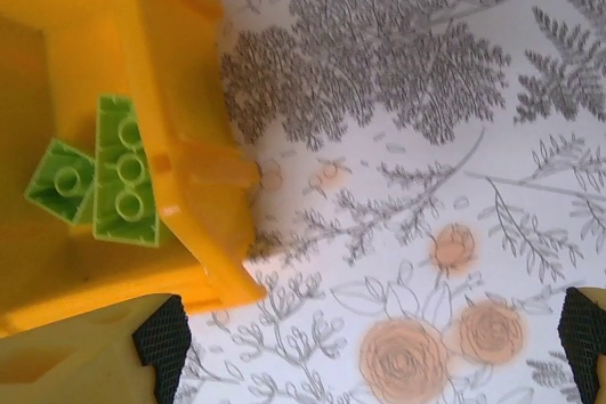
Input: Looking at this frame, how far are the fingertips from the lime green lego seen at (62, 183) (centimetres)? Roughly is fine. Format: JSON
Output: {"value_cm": 19}
